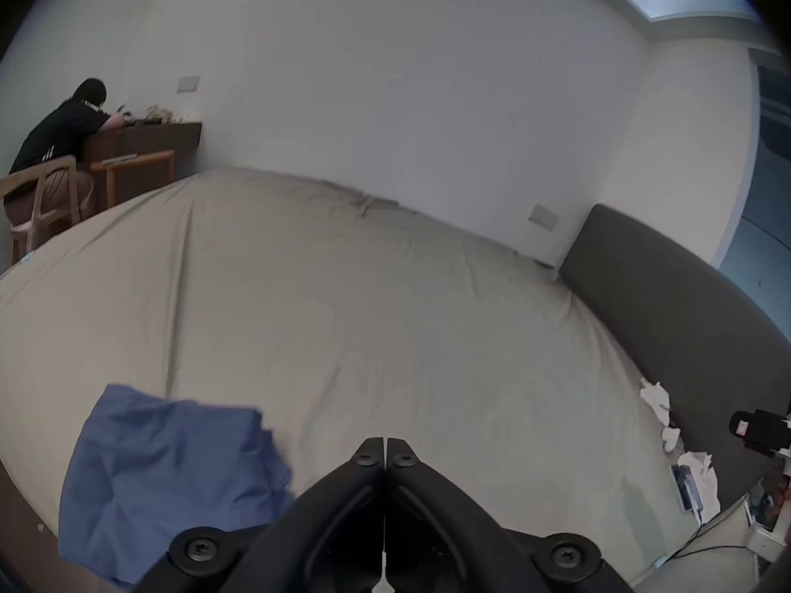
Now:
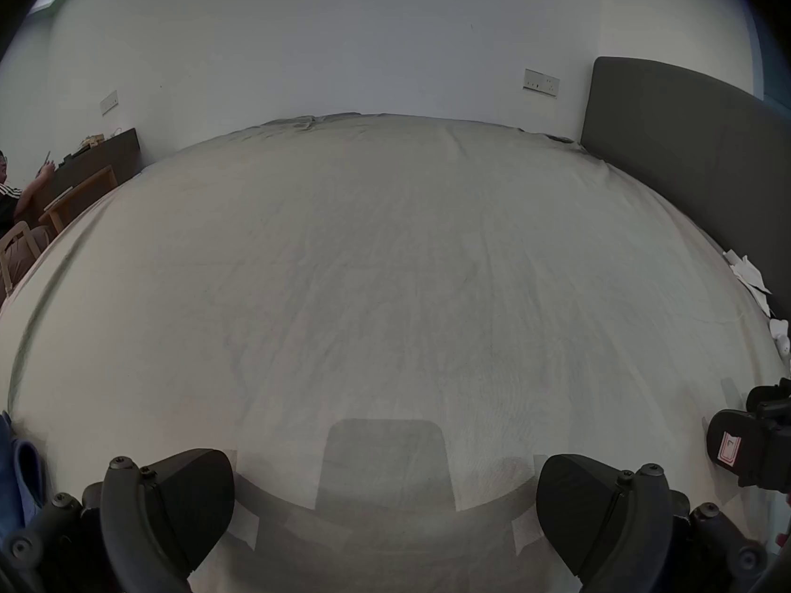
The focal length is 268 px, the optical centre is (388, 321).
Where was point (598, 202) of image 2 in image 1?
[546, 342]
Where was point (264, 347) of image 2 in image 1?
[408, 396]
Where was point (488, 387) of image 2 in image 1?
[478, 422]
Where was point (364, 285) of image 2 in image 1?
[438, 379]
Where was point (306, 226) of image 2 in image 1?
[406, 337]
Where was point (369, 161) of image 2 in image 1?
[423, 288]
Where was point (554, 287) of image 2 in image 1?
[505, 393]
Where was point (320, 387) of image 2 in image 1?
[431, 413]
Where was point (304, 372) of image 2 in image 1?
[425, 408]
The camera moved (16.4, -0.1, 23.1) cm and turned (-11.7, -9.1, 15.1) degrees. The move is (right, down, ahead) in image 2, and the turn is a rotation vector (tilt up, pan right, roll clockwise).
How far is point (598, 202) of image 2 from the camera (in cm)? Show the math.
Match in image 1: (546, 342)
Lens distortion: too large to triangulate
Depth by eye ≈ 30.1 cm
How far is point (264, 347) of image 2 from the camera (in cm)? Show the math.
Match in image 1: (408, 396)
Lens distortion: too large to triangulate
Depth by eye ≈ 12.7 cm
